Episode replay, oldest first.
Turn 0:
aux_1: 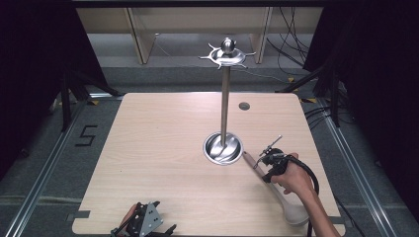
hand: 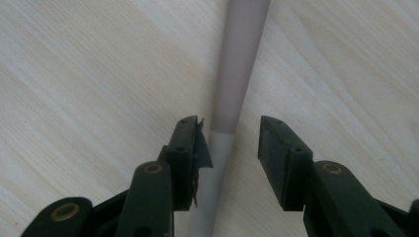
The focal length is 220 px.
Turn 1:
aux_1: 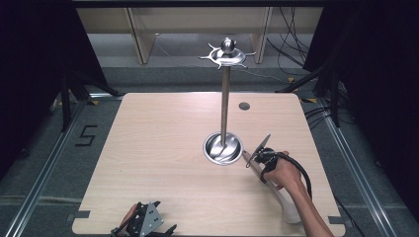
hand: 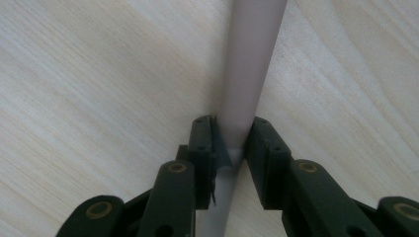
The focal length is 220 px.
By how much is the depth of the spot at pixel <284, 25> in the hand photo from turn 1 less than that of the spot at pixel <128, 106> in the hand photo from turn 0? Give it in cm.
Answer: 3.5 cm
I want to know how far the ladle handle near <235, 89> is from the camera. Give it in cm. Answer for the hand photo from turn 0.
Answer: Roughly 10.5 cm
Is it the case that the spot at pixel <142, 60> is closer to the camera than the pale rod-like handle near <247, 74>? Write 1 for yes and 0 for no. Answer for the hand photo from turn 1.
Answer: 0
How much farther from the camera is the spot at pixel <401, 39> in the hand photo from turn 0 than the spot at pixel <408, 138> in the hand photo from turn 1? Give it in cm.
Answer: 2.0 cm
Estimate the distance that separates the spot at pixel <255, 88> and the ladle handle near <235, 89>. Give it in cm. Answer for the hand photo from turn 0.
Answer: Roughly 3.6 cm
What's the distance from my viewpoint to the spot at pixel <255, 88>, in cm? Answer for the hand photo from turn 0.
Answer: Roughly 13.7 cm
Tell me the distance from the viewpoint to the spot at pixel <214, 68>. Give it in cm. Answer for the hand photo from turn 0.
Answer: Roughly 13.6 cm
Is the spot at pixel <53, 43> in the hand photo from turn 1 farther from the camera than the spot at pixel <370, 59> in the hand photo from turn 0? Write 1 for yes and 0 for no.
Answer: 0
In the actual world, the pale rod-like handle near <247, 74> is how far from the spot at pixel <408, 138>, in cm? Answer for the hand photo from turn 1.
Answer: Roughly 10.6 cm
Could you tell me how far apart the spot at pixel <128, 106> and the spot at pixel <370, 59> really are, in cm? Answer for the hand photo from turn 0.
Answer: Roughly 15.8 cm
